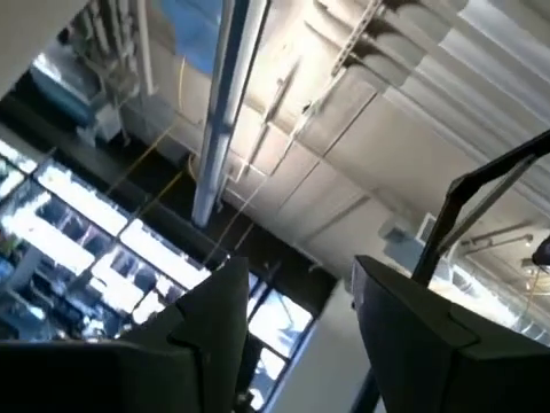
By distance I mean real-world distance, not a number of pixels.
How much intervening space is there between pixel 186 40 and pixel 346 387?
11.099 feet

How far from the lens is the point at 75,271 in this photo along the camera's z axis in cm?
366.7

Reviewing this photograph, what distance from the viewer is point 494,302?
284.2cm

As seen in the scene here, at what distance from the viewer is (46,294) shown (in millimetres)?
3320

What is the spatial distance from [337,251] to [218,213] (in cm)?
141.6

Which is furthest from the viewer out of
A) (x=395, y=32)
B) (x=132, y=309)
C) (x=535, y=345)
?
(x=132, y=309)

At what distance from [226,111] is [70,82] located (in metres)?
2.15

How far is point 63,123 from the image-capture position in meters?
4.33

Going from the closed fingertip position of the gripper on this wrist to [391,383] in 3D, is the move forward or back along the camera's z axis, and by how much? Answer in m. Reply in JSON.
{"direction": "back", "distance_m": 0.029}

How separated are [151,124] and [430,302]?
406.7 centimetres

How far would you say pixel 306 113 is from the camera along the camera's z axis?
2.57 m

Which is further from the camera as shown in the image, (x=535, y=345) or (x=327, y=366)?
(x=327, y=366)

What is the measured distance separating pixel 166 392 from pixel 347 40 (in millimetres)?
2026

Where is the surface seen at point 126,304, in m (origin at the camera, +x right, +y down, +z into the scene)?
(-1.484, 0.978, 3.661)

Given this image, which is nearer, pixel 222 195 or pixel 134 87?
pixel 134 87

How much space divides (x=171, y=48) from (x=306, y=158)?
131.9 centimetres

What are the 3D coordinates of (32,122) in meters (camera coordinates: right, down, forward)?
(-2.846, -0.988, 4.283)

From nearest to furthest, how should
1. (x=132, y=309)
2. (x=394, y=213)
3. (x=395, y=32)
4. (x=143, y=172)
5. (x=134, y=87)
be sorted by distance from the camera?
1. (x=395, y=32)
2. (x=394, y=213)
3. (x=134, y=87)
4. (x=132, y=309)
5. (x=143, y=172)

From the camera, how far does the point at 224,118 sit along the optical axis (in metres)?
2.35

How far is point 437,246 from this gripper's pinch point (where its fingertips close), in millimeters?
866

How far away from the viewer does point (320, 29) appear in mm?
1895

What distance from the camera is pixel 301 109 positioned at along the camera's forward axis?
2562 millimetres

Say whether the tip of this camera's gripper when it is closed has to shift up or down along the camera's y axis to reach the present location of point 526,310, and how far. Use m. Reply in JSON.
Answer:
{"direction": "down", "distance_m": 0.772}

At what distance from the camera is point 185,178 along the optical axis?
14.430 ft

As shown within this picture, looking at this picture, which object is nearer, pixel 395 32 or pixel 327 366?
pixel 395 32

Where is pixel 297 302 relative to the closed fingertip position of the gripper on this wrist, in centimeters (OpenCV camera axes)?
(22.9, 101.1, 388.6)

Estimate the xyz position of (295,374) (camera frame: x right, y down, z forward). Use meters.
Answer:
(0.195, 1.657, 3.638)
